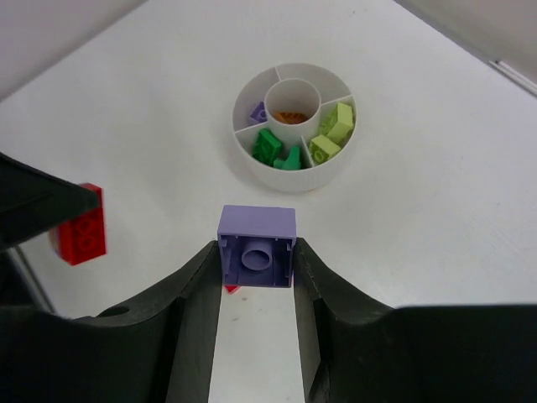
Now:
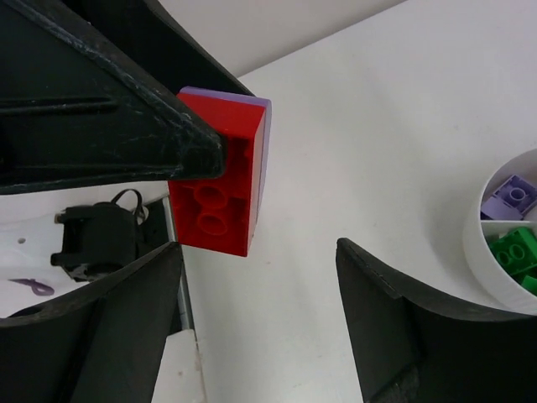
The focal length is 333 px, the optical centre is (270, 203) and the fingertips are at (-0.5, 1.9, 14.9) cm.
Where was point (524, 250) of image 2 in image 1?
[267, 143]
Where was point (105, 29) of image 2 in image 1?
out of view
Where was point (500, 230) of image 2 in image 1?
[251, 137]
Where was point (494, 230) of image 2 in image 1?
[248, 139]
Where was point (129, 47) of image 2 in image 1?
out of view
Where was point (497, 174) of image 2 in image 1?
[243, 101]
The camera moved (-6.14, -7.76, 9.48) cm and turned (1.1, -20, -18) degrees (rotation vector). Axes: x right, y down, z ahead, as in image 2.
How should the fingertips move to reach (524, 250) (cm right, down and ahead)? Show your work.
In image 1: (267, 143)
Lens distortion: small
With the camera's turn undone = (267, 143) rotated by (-1.1, 20, 18) degrees = (405, 167)
Parallax in x = 405 - 524 = -119 px
Pixels from centre = 405 - 270 = 135 px
Depth = (focal length · move right - pixels from centre · move ahead) / parallax = (333 · (-6.14) - 135 · 9.48) / (-119) = (-2044.62 - 1279.8) / (-119) = -3324.42 / (-119) = 27.9 cm
Right of the camera ≈ 21.7 cm
Down from the camera ≈ 4.0 cm
From the fingertips = (right, down, depth) - fingertips = (21.7, 4.0, 27.9) - (-0.5, 1.9, 14.9) = (22.2, 2.1, 13.0) cm
Between the fingers? no
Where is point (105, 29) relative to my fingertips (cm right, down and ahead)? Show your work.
In image 1: out of view, so can't triangulate
Depth ≈ 14.4 cm
Right of the camera = (x - centre x) · depth / focal length = (105 - 270) · 14.4 / 333 = -7.1 cm
Down from the camera = (y - centre y) · depth / focal length = (29 - 203) · 14.4 / 333 = -7.5 cm
From the fingertips = (right, down, depth) - fingertips = (-7.1, -7.5, 14.4) - (-0.5, 1.9, 14.9) = (-6.6, -9.4, -0.5) cm
Between the fingers? no
